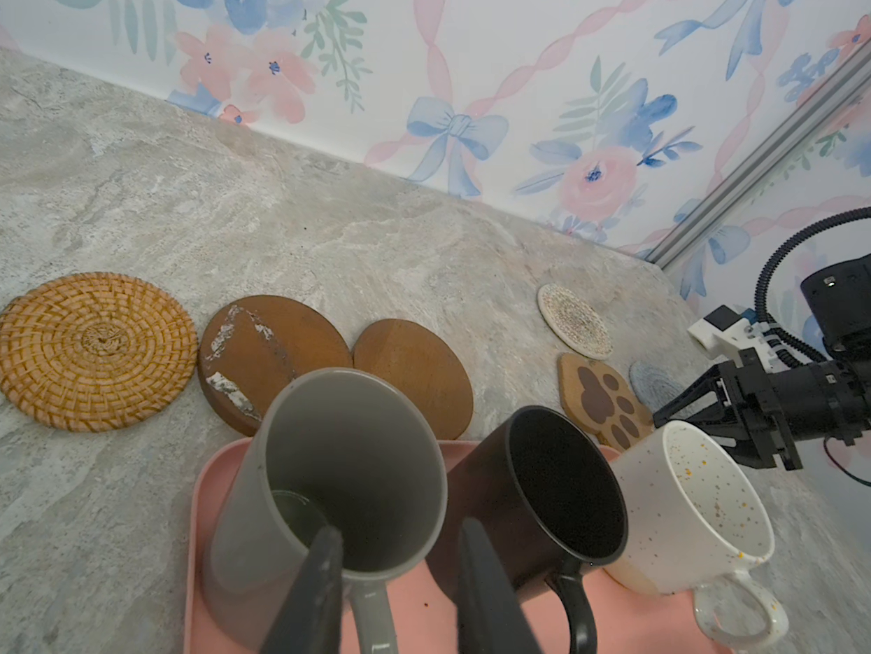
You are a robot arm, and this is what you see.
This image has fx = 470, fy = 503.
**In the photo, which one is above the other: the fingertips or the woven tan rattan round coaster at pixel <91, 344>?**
The woven tan rattan round coaster at pixel <91, 344>.

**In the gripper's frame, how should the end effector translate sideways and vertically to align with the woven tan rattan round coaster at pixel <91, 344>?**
Left: 17.6 centimeters, down: 6.9 centimeters.

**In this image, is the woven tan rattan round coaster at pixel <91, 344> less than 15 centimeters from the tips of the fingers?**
No.

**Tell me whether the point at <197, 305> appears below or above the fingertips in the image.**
Above.

